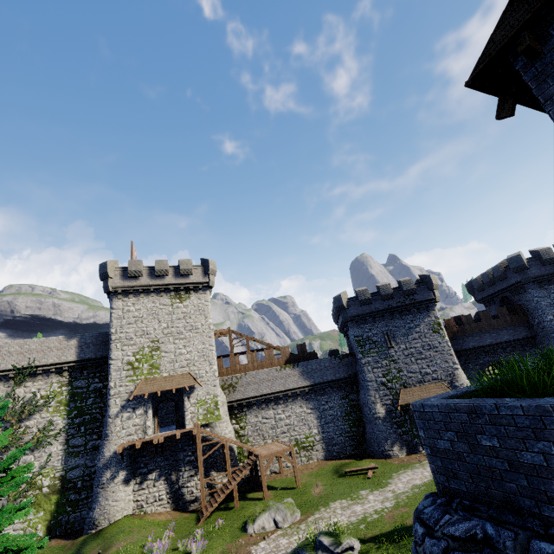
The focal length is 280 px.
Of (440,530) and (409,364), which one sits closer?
(440,530)

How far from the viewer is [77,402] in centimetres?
2627

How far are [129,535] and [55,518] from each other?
9666 millimetres

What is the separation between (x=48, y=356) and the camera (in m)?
26.5

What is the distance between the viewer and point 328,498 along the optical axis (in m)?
21.1

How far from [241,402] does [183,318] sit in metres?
10.9

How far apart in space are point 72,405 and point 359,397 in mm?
28865

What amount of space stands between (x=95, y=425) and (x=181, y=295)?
14287 millimetres

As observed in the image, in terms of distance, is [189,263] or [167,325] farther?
[189,263]

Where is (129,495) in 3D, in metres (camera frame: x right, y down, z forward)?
(-12.07, 17.88, 22.66)

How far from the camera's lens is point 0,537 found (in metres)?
9.03

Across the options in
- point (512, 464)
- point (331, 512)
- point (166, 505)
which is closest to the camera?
point (512, 464)

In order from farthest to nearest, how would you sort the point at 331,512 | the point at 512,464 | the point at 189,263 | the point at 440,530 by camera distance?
the point at 189,263 > the point at 331,512 > the point at 440,530 > the point at 512,464

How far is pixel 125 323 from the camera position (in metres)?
27.5

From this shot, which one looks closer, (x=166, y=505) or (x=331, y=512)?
(x=331, y=512)

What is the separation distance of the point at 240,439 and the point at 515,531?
28.6m

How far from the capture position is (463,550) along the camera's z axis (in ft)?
16.3

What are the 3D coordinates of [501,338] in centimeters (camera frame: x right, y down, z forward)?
(2558, 705, 3155)

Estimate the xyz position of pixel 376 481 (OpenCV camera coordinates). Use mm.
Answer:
(8115, 16617, 22484)

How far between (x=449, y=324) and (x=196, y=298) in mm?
29658

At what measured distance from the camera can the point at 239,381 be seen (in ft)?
101

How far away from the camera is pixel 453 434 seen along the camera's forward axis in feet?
19.4

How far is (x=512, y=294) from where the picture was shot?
3309 cm
